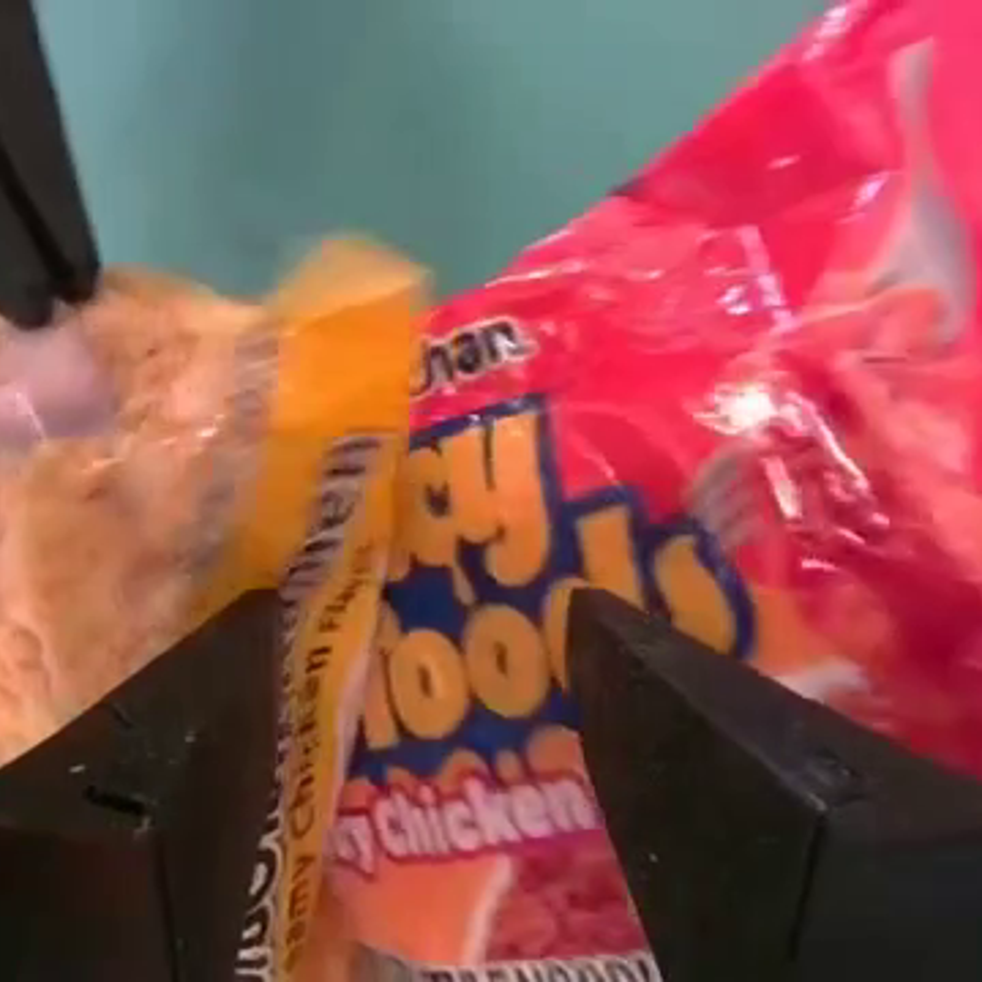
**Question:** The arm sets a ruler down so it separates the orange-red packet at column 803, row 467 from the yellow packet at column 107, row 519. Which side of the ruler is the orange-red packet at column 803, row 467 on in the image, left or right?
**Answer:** right

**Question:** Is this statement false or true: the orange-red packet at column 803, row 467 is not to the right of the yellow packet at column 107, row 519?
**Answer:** false

